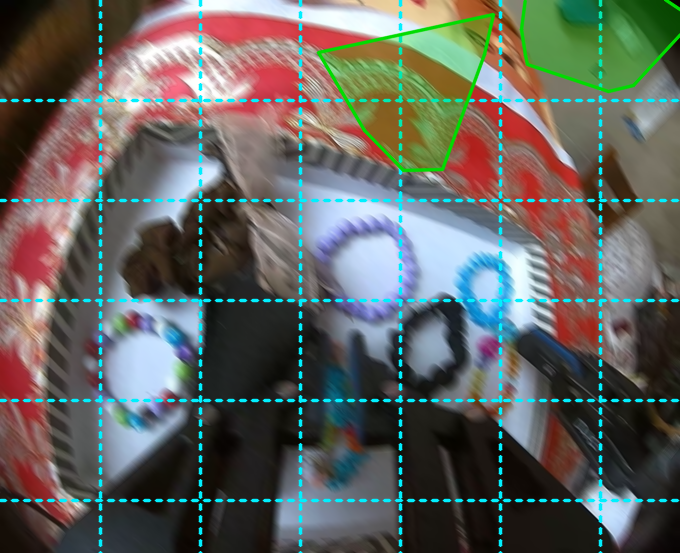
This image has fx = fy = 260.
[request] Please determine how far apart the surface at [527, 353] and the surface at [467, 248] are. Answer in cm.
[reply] 9.7 cm
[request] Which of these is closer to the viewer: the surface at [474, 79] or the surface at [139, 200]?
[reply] the surface at [139, 200]
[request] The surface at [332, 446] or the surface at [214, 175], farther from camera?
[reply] the surface at [214, 175]
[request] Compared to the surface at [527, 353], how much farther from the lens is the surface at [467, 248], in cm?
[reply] 4.5 cm
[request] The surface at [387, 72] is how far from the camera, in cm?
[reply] 19.1 cm
